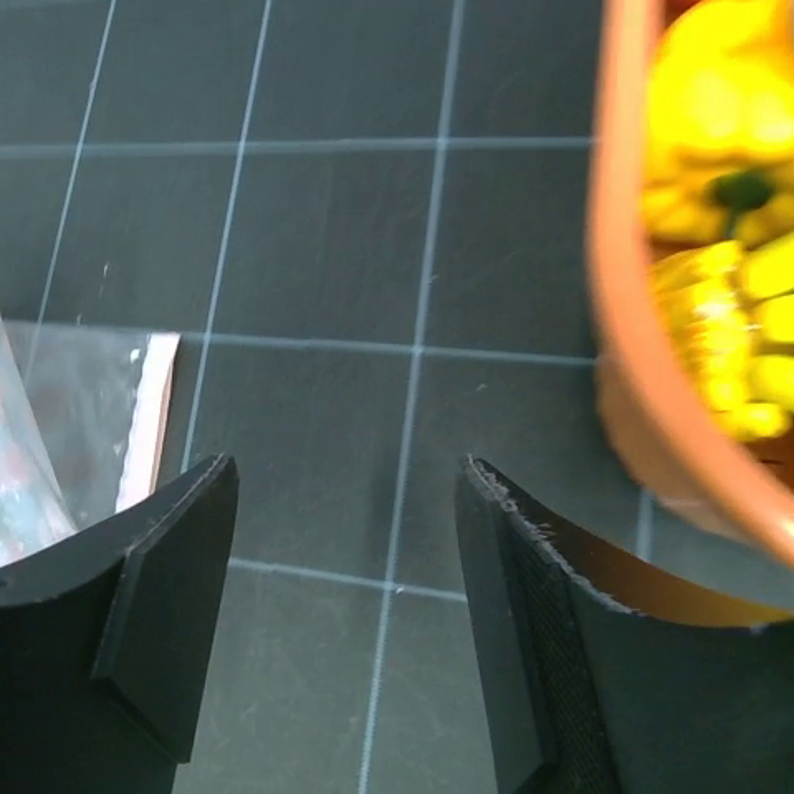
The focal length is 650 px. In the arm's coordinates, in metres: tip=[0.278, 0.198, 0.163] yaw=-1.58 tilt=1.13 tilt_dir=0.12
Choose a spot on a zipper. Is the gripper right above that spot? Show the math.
Zipper: pixel (149, 427)
Going straight down, the gripper lands at: (434, 515)
Gap right in the picture ≈ -0.143 m
Gap up in the picture ≈ 0.044 m
Picture right, in the arm's axes = (cos(yaw), sin(yaw)) = (cos(-1.58), sin(-1.58)) = (-0.009, -1.000)
Picture up, in the arm's axes = (-sin(yaw), cos(yaw)) = (1.000, -0.009)
Move = gap right · picture right + gap up · picture up = -0.143 · (-0.009, -1.000) + 0.044 · (1.000, -0.009) = (0.045, 0.143) m
Goal = tip + move = (0.278, 0.198) + (0.045, 0.143) = (0.323, 0.341) m
Distance to move = √(0.045² + 0.143²) = 0.150 m
Lined up (within 0.02 m)? 0.150 ≥ 0.02, so no
